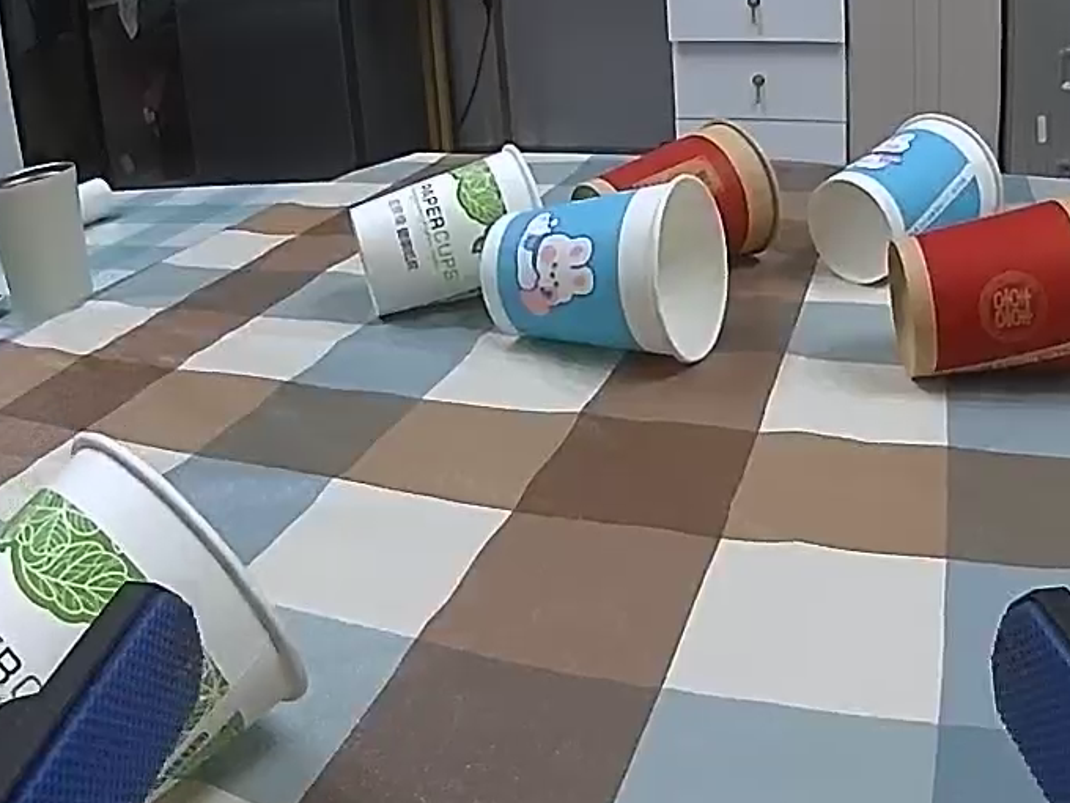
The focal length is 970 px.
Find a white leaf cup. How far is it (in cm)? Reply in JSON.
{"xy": [433, 225], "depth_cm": 43.2}
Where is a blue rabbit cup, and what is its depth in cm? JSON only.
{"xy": [608, 268], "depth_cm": 36.2}
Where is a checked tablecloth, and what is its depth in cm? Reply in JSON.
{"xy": [710, 503], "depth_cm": 29.1}
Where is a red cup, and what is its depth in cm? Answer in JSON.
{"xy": [1007, 288], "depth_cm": 32.3}
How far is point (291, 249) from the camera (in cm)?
57.1
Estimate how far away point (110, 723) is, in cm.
8.5
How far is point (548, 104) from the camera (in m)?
2.407
